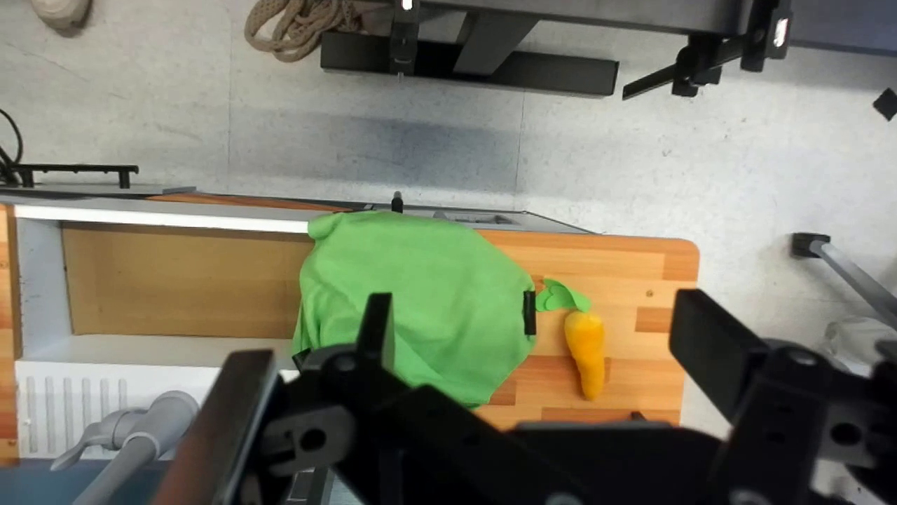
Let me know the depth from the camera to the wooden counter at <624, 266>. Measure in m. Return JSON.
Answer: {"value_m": 0.571}
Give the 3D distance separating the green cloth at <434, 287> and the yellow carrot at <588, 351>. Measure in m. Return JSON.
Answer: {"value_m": 0.176}
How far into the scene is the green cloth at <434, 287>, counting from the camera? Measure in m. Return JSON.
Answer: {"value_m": 0.556}
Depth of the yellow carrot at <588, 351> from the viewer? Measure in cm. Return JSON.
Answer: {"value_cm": 54.2}
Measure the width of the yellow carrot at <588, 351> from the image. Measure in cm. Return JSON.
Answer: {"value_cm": 3.5}
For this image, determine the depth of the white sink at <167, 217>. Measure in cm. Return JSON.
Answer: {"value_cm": 54.8}
